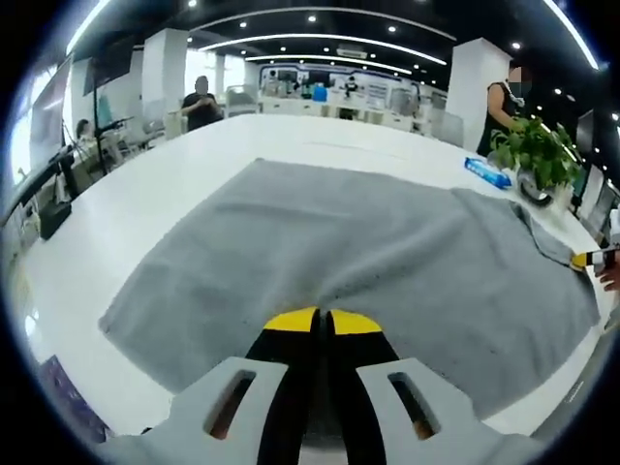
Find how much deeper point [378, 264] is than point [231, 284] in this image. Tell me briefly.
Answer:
Something like 2.7 cm.
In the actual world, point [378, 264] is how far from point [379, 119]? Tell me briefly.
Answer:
284.6 cm
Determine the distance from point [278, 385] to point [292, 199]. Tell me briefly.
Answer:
Around 18.6 cm, point to point.
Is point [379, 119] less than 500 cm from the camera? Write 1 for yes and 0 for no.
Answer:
1
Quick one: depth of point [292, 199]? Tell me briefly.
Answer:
Roughly 21.9 cm from the viewpoint.
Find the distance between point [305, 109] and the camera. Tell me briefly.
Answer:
Approximately 240.6 cm.
